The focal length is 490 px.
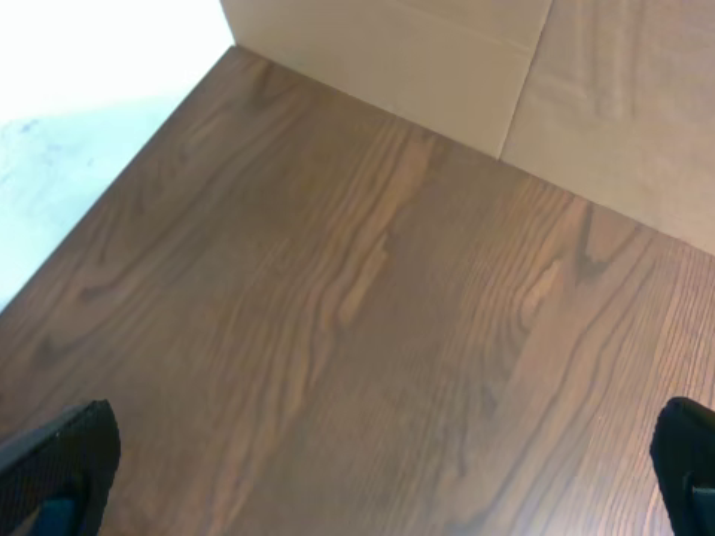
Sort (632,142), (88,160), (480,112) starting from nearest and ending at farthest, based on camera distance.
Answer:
(632,142)
(480,112)
(88,160)

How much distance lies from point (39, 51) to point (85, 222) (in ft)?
0.667

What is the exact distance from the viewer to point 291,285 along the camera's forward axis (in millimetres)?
560

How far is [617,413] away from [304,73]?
22.49 inches

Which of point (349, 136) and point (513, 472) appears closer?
point (513, 472)

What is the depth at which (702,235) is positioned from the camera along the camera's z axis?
0.515 metres

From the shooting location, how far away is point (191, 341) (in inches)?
21.47

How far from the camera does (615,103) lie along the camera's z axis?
433mm

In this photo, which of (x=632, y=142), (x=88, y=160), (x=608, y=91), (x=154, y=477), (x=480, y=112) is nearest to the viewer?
(x=608, y=91)

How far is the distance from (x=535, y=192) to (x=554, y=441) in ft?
0.948

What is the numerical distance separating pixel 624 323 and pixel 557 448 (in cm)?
15.8

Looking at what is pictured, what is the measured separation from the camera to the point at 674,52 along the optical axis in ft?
1.192

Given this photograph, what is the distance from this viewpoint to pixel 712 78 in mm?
362

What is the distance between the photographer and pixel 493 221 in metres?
0.571

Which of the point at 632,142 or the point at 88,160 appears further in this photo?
the point at 88,160

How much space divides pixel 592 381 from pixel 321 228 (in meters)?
0.348

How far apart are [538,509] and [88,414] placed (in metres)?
0.478

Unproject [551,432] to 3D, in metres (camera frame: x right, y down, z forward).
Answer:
(0.199, 0.169, 0.481)

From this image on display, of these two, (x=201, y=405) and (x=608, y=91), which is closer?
(x=608, y=91)

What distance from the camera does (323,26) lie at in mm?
565

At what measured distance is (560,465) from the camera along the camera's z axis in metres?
0.469

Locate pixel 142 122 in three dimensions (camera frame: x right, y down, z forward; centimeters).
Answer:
(-27.1, -18.3, 62.7)

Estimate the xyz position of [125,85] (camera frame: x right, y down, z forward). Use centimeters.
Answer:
(-26.9, -21.3, 58.0)
